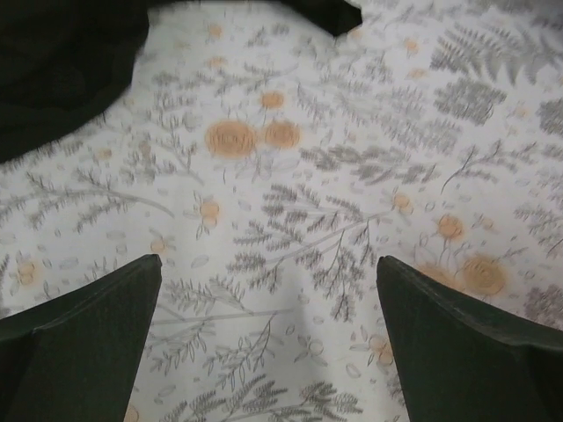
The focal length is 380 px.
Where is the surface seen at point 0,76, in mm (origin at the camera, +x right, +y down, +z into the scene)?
(-185, -89, 244)

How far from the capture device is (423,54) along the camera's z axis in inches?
14.80

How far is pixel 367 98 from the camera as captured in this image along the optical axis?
1.090 feet

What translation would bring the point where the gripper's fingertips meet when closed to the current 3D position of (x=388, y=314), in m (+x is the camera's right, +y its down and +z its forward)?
(0.044, 0.018, -0.010)

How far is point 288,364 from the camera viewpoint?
208 millimetres

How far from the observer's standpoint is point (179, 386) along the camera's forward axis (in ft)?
0.644

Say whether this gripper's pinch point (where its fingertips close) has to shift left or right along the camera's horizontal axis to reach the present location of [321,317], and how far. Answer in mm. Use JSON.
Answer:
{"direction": "right", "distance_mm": 28}

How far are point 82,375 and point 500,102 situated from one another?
387 millimetres

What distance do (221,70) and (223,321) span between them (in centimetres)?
22.1

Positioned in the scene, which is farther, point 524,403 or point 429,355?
point 429,355

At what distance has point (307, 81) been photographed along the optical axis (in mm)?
337

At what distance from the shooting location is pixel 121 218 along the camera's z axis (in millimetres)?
245

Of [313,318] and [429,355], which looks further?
[313,318]

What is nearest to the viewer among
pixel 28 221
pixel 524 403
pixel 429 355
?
pixel 524 403

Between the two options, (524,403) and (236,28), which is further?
(236,28)

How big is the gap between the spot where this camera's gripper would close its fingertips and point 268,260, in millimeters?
92

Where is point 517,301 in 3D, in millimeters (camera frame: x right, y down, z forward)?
(153, 59, 243)

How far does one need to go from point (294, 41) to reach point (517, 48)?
237 millimetres

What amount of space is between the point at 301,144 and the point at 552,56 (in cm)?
30.5

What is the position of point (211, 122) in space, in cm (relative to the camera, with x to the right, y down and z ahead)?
(-5.5, -7.0, 29.9)

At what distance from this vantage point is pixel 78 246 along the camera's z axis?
0.761 ft

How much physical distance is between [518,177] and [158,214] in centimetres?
27.7

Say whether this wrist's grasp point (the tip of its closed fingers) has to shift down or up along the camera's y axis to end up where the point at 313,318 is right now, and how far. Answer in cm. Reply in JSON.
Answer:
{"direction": "down", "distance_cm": 4.4}

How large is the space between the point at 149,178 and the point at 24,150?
9.2 cm

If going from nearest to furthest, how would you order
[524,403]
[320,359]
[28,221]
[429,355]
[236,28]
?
[524,403], [429,355], [320,359], [28,221], [236,28]

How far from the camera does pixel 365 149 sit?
0.986 feet

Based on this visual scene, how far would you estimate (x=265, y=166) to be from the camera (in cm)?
28.1
